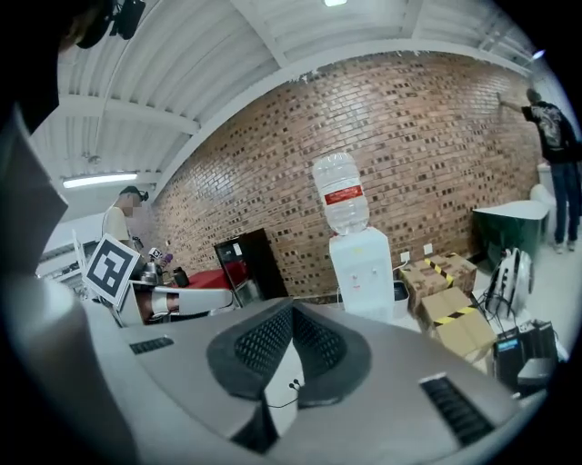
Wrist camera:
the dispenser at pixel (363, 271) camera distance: 63.6 cm
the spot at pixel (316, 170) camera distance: 68.6 cm
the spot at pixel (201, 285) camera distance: 105.9 cm
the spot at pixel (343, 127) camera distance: 96.8 cm
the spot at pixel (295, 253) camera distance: 139.7 cm
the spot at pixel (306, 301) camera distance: 147.6 cm
